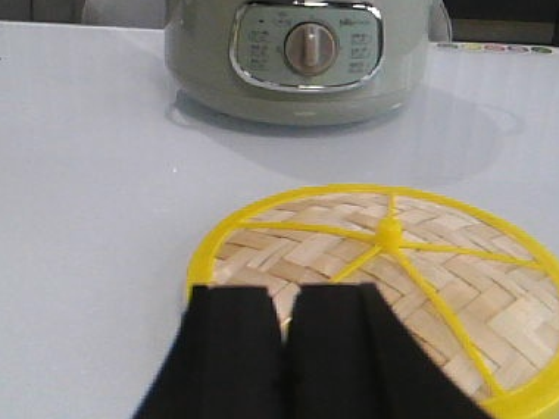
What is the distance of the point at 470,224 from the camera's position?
452 mm

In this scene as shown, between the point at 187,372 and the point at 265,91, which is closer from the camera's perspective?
the point at 187,372

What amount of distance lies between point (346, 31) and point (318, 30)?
0.023 m

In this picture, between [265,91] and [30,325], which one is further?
[265,91]

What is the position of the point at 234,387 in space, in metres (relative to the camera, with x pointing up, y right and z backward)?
(-0.022, -0.006, -0.092)

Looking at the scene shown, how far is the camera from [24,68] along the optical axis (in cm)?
72.4

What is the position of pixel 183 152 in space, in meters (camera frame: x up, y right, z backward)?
(0.046, -0.078, -0.580)

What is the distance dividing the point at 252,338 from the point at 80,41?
0.766 meters

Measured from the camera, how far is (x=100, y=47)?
2.592ft

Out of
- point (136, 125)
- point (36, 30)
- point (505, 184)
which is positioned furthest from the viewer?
point (36, 30)

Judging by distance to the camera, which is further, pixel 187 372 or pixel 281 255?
pixel 281 255

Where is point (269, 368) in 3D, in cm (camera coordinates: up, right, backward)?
(-2.1, -0.1, -9.7)

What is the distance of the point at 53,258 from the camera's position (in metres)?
0.446

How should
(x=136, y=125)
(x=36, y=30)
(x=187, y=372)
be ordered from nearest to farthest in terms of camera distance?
(x=187, y=372), (x=136, y=125), (x=36, y=30)

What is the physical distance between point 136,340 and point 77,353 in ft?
0.098

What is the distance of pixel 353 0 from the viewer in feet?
1.812

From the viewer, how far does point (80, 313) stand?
404 mm

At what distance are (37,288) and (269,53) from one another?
253 millimetres

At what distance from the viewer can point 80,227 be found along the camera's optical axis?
47.9cm

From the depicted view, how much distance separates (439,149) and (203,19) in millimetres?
225

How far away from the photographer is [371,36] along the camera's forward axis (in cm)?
56.6

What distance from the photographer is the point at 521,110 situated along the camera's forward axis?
698 mm

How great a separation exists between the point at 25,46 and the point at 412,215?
521mm
